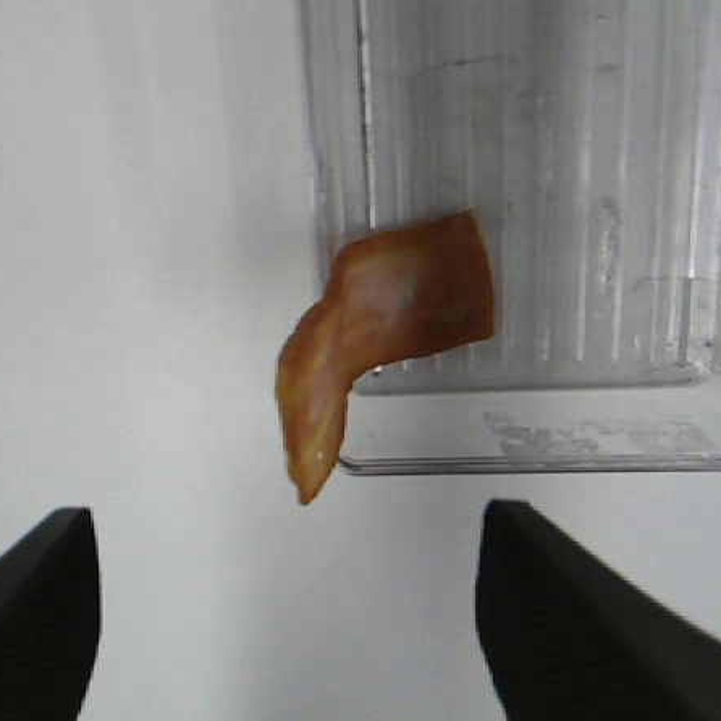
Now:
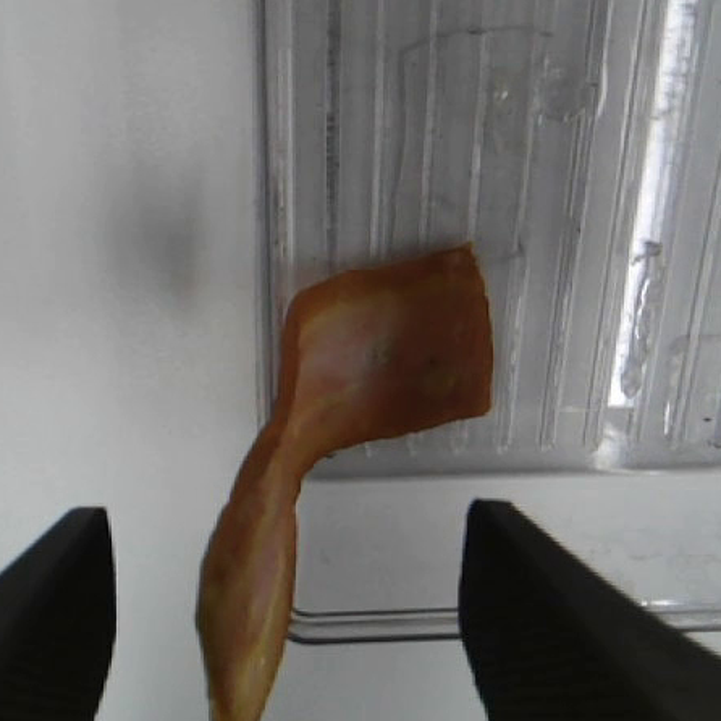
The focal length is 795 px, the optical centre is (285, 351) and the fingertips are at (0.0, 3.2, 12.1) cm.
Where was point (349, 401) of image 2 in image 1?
[389, 328]
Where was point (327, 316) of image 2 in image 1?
[368, 264]
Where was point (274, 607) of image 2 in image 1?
[328, 422]
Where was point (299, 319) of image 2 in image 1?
[346, 262]
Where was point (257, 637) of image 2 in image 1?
[315, 432]
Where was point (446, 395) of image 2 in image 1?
[460, 323]
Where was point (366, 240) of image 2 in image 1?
[394, 211]
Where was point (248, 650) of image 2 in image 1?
[309, 436]
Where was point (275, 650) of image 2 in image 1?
[330, 455]
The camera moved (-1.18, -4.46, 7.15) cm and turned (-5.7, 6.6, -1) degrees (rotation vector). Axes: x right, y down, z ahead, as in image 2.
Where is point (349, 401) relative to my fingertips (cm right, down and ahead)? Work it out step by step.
Same point in image 1: (389, 328)
Lens distortion: small
Corrected for the turn = (389, 328) rotated by (5.7, -6.6, 1) degrees = (298, 250)
Disparity in y = 250 - 401 = -151 px
Pixels from centre = 250 - 351 = -101 px
Depth = (focal length * move down - pixels from centre * move ahead) / disparity = (795 * (-4.46) - (-101) * 7.15) / (-151) = (-3545.7 - (-722.15)) / (-151) = -2823.55 / (-151) = 18.7 cm
Right of the camera = (x - centre x) * depth / focal length = (349 - 285) * 18.7 / 795 = 1.5 cm
Down from the camera = (y - centre y) * depth / focal length = (401 - 351) * 18.7 / 795 = 1.2 cm
From the fingertips = (right, down, depth) - fingertips = (1.5, 1.2, 18.7) - (0.0, 3.2, 12.1) = (1.5, -2.0, 6.6) cm
Between the fingers? no
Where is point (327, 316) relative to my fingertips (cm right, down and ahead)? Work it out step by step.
Same point in image 1: (368, 264)
Lens distortion: small
Corrected for the turn = (368, 264) rotated by (5.7, -6.6, 1) degrees = (279, 184)
Disparity in y = 184 - 316 = -132 px
Pixels from centre = 184 - 351 = -167 px
Depth = (focal length * move down - pixels from centre * move ahead) / disparity = (795 * (-4.46) - (-167) * 7.15) / (-132) = (-3545.7 - (-1194.05)) / (-132) = -2351.65 / (-132) = 17.8 cm
Right of the camera = (x - centre x) * depth / focal length = (327 - 285) * 17.8 / 795 = 0.9 cm
Down from the camera = (y - centre y) * depth / focal length = (316 - 351) * 17.8 / 795 = -0.8 cm
From the fingertips = (right, down, depth) - fingertips = (0.9, -0.8, 17.8) - (0.0, 3.2, 12.1) = (0.9, -4.0, 5.7) cm
Between the fingers? no
